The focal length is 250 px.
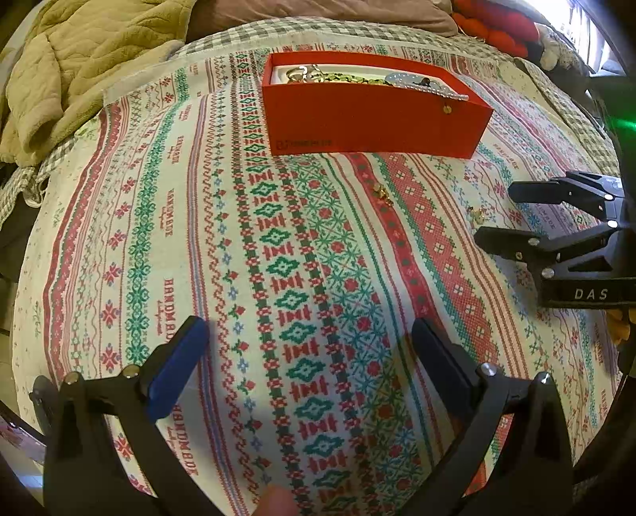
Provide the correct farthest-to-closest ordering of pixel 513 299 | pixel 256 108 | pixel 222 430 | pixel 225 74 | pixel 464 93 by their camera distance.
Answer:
1. pixel 225 74
2. pixel 256 108
3. pixel 464 93
4. pixel 513 299
5. pixel 222 430

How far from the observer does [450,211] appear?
14.1 centimetres

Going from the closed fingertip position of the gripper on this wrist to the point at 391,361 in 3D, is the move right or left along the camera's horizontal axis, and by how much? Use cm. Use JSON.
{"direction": "right", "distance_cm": 3.8}

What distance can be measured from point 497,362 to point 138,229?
23.9 cm

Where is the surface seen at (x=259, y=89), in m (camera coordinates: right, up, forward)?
(-0.053, 0.176, 0.222)

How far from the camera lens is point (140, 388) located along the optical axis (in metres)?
0.06

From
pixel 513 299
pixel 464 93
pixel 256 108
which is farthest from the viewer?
pixel 256 108

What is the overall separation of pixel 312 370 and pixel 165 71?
1.315ft

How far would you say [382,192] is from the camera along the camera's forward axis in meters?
0.15

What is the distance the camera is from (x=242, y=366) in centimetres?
10.0

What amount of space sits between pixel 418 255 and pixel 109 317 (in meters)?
0.19

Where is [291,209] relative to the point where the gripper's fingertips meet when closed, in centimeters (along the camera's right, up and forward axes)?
(-0.9, 5.8, 0.9)

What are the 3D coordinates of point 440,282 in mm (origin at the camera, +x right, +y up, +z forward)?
(73, -17, 120)

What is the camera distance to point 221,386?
95mm

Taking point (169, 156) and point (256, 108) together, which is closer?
point (169, 156)

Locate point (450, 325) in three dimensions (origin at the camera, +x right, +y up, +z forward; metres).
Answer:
(0.074, -0.039, 0.106)

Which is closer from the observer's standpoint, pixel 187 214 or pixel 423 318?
pixel 423 318

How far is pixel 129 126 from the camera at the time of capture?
24.7cm

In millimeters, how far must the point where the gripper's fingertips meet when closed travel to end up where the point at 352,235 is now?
50

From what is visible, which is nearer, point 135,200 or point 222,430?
point 222,430

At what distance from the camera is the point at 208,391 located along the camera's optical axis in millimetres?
93

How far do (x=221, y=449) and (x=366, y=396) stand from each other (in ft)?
0.23

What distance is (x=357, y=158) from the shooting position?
0.528 ft

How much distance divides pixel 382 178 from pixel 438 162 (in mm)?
56

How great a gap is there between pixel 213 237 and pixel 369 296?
9.1cm

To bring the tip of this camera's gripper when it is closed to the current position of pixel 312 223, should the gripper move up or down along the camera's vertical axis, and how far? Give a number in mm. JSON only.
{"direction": "up", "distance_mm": 50}

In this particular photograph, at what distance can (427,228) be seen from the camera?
0.14 meters
